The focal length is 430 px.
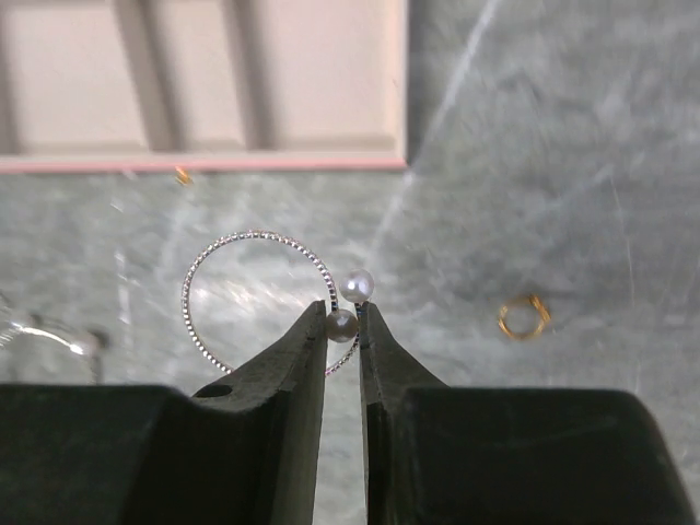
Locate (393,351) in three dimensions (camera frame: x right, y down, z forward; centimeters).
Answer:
(0.8, 2.1, 9.8)

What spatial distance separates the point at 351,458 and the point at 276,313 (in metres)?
0.096

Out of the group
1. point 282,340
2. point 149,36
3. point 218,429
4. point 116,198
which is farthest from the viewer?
point 116,198

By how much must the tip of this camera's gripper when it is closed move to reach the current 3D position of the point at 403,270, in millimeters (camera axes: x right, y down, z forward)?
(28, -13, 74)

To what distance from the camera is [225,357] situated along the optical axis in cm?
24.6

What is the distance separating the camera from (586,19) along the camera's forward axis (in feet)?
0.624

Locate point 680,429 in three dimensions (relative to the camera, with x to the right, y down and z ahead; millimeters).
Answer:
(167, 88, 220)

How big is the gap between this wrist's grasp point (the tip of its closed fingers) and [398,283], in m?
0.081

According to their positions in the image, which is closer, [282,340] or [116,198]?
[282,340]

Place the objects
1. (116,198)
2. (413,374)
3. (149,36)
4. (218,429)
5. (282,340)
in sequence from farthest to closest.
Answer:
(116,198) > (149,36) > (282,340) > (413,374) > (218,429)

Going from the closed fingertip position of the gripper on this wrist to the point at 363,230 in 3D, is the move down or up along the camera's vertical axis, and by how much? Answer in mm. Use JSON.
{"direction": "up", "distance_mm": 34}

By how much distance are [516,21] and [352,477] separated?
0.255m

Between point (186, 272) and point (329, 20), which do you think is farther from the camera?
point (186, 272)

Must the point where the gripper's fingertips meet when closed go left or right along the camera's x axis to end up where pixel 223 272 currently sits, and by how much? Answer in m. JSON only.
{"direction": "left", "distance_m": 0.069}

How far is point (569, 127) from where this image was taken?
200 mm

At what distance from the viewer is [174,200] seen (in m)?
0.233

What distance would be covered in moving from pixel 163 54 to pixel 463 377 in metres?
0.229

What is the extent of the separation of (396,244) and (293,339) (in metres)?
0.124

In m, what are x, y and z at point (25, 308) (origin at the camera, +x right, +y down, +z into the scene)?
(-0.203, 0.030, 0.259)

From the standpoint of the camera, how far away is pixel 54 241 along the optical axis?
247 millimetres

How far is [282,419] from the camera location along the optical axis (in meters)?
0.065

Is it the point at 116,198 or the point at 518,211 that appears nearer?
the point at 518,211

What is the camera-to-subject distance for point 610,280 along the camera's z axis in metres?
0.210

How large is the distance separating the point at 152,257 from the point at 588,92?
0.239 m

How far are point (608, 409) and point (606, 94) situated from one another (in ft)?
0.679

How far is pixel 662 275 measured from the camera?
0.678 ft

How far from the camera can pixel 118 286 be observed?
0.247 m
